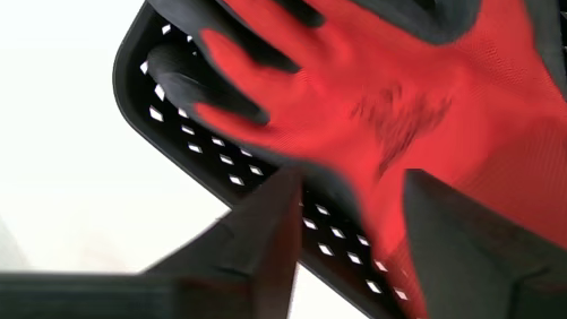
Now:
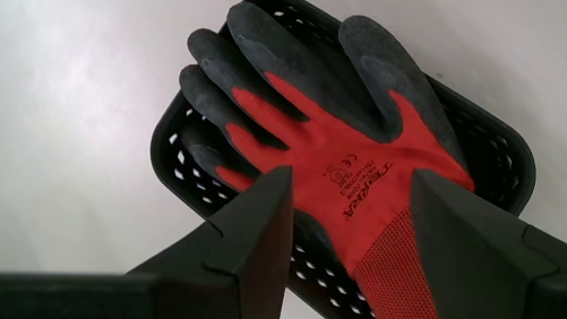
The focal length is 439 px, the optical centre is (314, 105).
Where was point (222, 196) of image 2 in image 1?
[216, 142]
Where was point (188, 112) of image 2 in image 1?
[164, 30]
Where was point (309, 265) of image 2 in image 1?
[336, 233]
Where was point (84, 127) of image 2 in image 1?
[44, 58]
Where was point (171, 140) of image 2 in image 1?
[143, 70]
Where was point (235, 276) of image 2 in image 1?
on the gripper
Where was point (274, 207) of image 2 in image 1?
on the gripper
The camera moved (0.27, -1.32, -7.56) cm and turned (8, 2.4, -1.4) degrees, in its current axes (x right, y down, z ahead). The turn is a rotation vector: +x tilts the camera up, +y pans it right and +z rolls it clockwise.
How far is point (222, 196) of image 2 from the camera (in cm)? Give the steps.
Same point in image 1: (216, 142)
Lens distortion: small
With the camera's turn undone = (216, 142) rotated by (-8, -2.4, 1.4) degrees = (192, 203)
Disparity in x = 192 − 222 = -30 px
Pixels from centre = 192 − 314 = -122 px
Depth = (focal length × move right − pixels from centre × move ahead) ÷ disparity = (439 × 0.27 − (-122) × (-7.56)) ÷ (-30) = (118.53 − 922.32) ÷ (-30) = -803.79 ÷ (-30) = 26.8 cm
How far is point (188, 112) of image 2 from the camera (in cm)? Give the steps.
Same point in image 1: (164, 30)
Lens distortion: small
With the camera's turn undone = (164, 30) rotated by (-8, -2.4, 1.4) degrees = (147, 88)
Disparity in x = 147 − 188 = -41 px
Pixels from centre = 147 − 314 = -167 px
Depth = (focal length × move right − pixels from centre × move ahead) ÷ disparity = (439 × 0.27 − (-167) × (-7.56)) ÷ (-41) = (118.53 − 1262.52) ÷ (-41) = -1143.99 ÷ (-41) = 27.9 cm
